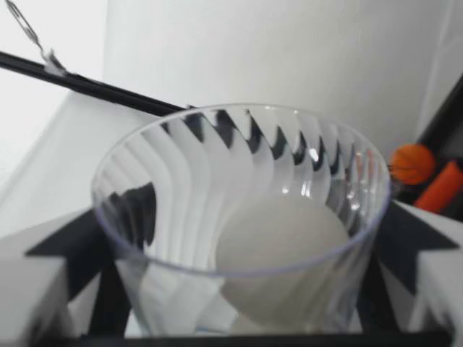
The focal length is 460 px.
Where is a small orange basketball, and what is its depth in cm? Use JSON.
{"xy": [412, 162], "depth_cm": 71.8}
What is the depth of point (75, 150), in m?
0.753
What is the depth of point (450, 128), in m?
0.714
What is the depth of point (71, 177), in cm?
76.2
